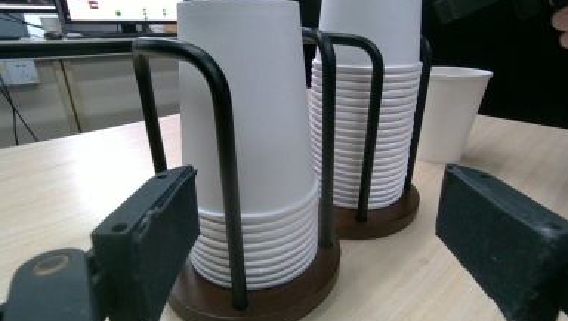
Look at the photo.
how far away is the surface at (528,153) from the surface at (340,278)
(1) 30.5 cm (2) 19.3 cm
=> (1) 30.5 cm
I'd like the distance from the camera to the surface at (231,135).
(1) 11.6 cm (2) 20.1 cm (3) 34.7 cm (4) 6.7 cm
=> (1) 11.6 cm
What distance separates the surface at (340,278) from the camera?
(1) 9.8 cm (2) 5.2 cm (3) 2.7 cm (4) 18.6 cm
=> (4) 18.6 cm
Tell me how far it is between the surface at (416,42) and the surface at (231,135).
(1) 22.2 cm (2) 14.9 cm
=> (2) 14.9 cm
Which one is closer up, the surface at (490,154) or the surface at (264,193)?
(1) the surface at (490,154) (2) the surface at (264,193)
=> (2) the surface at (264,193)
